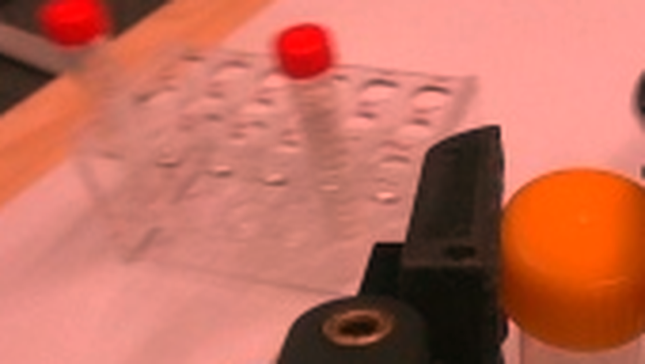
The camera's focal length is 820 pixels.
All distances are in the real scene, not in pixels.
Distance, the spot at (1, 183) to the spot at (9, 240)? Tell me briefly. That's roughly 0.080 metres.
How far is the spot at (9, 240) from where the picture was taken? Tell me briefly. 0.438 metres, roughly.
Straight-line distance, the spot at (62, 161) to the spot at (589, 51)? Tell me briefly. Roughly 0.301 metres.
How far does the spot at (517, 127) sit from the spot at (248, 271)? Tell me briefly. Somewhere around 0.160 metres.
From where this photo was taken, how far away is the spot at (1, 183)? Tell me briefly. About 0.508 metres.
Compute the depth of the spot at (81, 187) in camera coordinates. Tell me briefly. Approximately 0.459 metres.
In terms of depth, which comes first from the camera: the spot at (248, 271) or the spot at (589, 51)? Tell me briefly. The spot at (248, 271) is the nearer one.
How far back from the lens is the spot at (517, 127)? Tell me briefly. 0.432 metres or so.
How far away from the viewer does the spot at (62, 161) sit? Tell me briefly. I'd say 0.479 metres.
